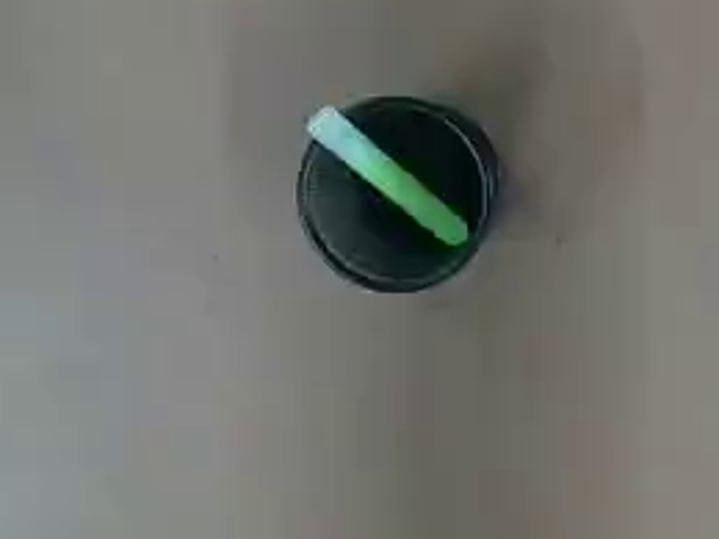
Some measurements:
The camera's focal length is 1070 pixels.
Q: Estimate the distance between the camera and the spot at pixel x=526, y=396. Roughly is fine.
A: The distance between the camera and the spot at pixel x=526, y=396 comes out to 59 centimetres.
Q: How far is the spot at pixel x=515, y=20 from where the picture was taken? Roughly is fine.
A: Measured from the camera, the spot at pixel x=515, y=20 is 56 centimetres away.
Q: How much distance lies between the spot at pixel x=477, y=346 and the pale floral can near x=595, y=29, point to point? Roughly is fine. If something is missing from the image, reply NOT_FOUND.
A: NOT_FOUND
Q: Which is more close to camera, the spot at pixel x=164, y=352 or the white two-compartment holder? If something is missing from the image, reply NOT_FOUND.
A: NOT_FOUND
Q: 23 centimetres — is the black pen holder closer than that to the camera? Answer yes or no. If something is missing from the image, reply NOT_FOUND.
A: No.
